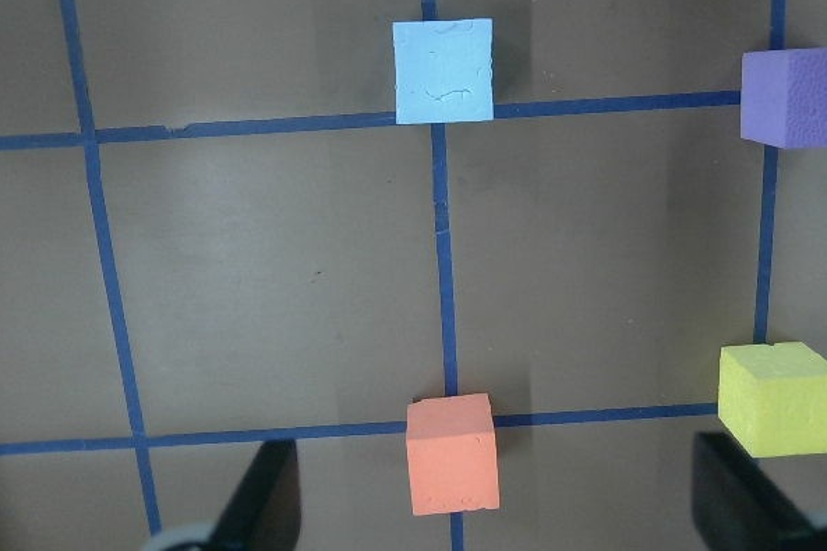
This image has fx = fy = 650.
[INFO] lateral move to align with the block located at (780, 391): 0.214 meters right
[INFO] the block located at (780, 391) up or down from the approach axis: down
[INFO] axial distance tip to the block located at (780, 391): 0.268 meters
